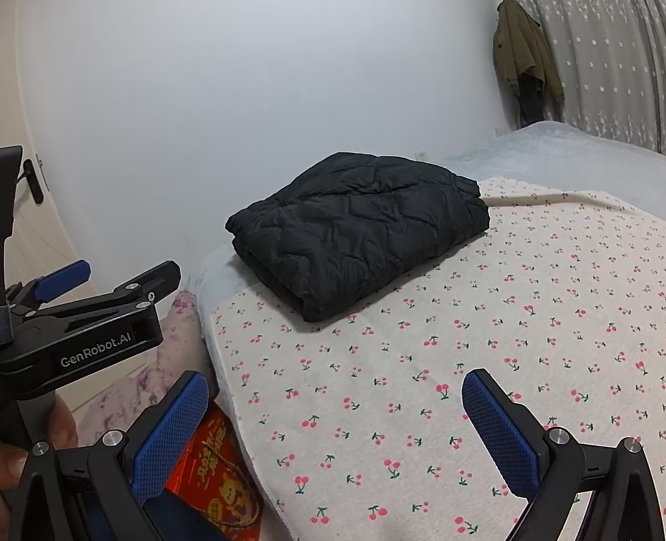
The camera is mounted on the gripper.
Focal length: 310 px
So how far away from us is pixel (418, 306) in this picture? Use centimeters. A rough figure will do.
34
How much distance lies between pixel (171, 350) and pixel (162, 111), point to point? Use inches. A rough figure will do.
40
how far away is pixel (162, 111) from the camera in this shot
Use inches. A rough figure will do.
37
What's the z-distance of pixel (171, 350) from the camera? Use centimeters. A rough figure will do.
41
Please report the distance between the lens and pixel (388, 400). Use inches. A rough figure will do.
10
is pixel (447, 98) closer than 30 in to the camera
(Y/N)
N
